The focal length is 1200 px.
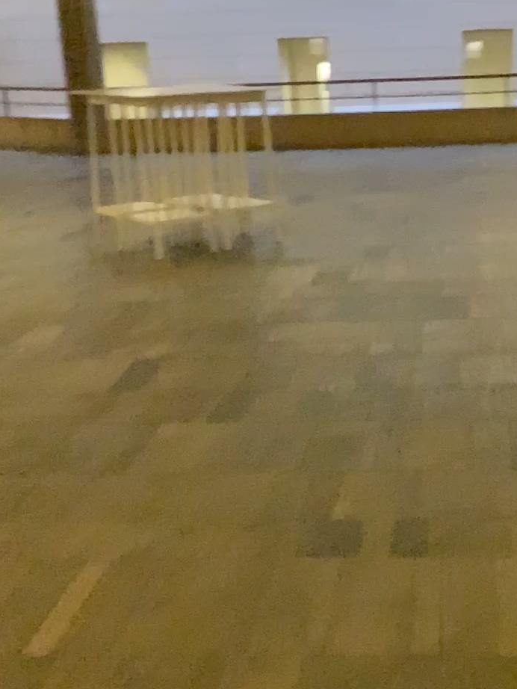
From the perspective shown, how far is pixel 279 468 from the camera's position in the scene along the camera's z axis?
4466 mm

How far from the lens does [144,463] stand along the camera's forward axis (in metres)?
4.60

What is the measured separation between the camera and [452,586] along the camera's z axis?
3.43 m

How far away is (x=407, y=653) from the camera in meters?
3.07
